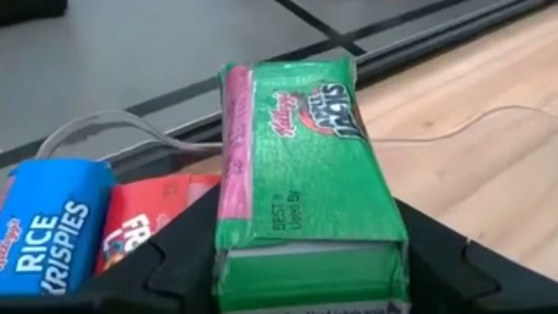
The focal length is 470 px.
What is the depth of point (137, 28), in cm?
211.5
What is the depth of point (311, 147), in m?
0.088
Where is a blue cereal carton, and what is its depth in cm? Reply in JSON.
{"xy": [36, 252], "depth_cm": 12.4}
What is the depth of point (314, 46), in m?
2.079
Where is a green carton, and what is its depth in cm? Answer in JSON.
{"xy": [311, 285], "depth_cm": 6.9}
